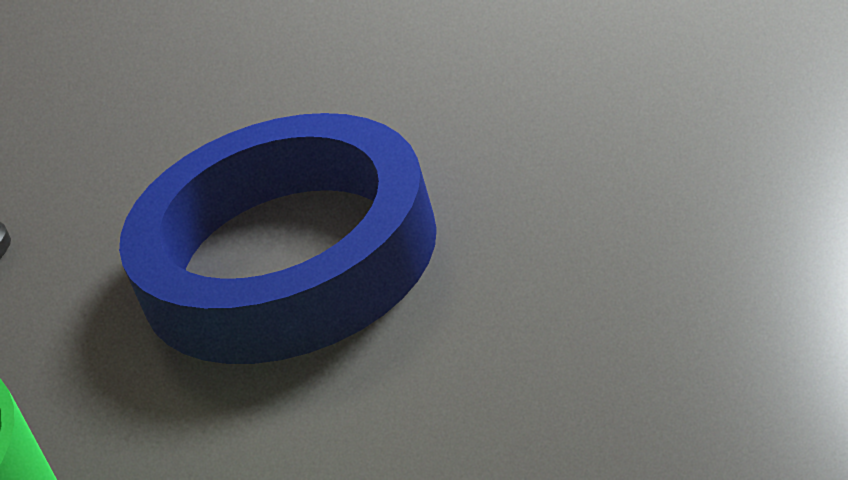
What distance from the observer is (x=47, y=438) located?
0.509 metres

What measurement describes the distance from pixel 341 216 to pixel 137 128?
0.123m

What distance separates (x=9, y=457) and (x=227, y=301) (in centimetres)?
15.8

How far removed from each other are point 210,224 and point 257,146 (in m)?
0.033

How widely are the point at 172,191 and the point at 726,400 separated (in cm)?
21.1

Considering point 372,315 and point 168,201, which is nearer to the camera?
point 372,315

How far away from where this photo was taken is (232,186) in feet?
1.887

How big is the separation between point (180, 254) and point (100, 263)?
0.037 meters

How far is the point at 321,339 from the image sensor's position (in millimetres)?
510

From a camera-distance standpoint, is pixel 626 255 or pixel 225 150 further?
pixel 225 150

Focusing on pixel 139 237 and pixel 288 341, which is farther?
pixel 139 237

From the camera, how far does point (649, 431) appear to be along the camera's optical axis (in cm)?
45.1

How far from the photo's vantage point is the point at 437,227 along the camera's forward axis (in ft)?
1.797

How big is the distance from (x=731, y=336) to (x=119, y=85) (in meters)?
0.313

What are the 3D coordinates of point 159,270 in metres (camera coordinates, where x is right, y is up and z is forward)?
(-0.086, -0.010, 0.524)

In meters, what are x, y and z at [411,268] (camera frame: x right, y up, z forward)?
(-0.004, -0.009, 0.523)

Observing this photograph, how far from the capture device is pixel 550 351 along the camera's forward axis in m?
0.486

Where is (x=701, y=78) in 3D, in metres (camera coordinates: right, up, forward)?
(0.100, 0.058, 0.581)

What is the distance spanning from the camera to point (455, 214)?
0.551m

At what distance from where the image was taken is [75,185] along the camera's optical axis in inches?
24.53

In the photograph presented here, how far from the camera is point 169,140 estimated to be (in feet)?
2.076
